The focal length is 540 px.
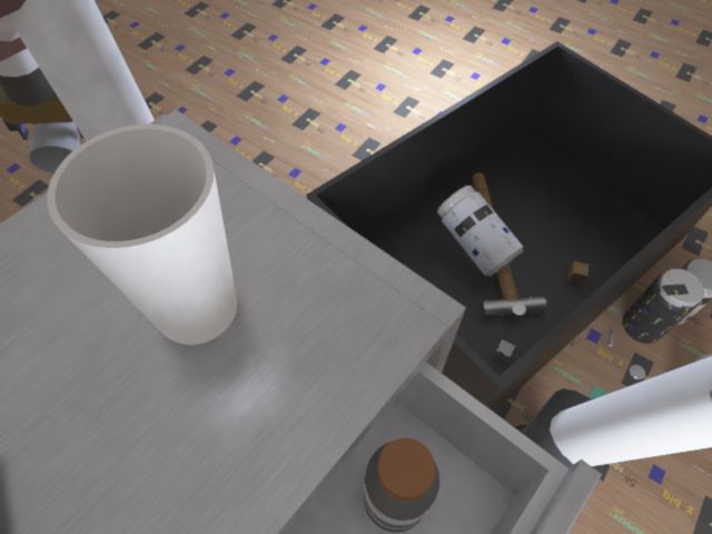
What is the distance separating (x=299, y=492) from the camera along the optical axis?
10.27 inches

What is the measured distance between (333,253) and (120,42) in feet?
4.355

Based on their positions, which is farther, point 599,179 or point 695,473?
point 599,179

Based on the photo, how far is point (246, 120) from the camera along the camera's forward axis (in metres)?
1.237

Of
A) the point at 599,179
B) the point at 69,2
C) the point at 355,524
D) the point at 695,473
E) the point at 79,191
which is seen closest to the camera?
the point at 79,191

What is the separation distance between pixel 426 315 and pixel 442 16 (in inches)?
53.18

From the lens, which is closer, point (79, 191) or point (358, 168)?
point (79, 191)

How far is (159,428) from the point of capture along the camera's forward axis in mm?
277

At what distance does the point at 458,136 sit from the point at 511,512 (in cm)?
79.9

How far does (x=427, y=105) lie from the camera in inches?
49.89

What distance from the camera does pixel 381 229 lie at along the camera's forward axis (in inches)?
42.07

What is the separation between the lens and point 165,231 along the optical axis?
0.208 m

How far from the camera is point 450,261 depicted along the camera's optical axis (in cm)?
103.1

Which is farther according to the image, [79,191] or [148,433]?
[148,433]

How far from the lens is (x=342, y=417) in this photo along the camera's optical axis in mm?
280

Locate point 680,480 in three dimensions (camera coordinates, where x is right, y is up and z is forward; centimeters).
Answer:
(49.2, -32.3, 82.6)

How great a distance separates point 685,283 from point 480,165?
47.1 cm

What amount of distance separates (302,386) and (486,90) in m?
0.822

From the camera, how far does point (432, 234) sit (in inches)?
41.95

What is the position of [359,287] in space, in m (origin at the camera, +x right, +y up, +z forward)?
(0.002, -0.012, 0.322)

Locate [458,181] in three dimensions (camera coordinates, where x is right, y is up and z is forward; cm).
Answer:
(21.5, 17.8, 113.8)

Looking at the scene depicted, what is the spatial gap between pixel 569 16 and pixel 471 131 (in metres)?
0.683

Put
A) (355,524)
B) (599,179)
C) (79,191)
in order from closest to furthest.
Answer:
(79,191) → (355,524) → (599,179)
